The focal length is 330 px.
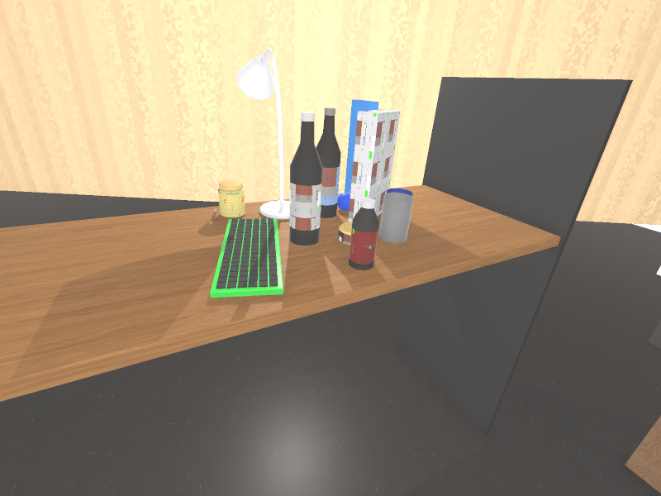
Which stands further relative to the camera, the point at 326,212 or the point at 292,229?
the point at 326,212

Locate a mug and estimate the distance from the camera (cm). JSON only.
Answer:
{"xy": [396, 217], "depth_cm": 83.2}

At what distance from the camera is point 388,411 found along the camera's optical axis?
1423mm

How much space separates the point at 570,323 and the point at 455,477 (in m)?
1.40

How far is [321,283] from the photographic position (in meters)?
0.66

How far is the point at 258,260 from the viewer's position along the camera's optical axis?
27.73 inches

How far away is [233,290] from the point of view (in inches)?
23.64

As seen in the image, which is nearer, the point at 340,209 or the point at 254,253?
the point at 254,253

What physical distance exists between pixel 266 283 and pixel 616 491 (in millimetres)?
1501

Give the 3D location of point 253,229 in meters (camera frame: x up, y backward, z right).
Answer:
(0.047, -0.845, -0.196)

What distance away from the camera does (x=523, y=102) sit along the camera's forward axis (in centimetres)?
100.3

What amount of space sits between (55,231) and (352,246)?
28.37 inches

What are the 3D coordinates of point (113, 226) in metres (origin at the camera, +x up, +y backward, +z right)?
(0.056, -0.853, -0.556)

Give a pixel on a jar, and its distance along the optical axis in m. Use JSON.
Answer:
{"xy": [231, 198], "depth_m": 0.917}

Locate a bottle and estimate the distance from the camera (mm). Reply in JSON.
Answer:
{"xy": [363, 236], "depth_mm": 689}

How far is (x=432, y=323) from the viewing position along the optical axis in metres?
1.51

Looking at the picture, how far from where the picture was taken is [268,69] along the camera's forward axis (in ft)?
3.20

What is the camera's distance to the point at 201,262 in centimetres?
71.2

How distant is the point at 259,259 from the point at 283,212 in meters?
0.28

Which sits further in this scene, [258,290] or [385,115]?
[385,115]
